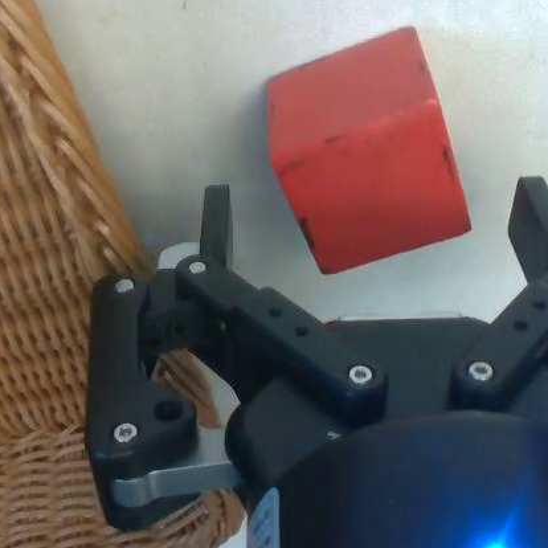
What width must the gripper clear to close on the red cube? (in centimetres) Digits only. 4.7
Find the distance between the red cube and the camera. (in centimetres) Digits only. 21.9
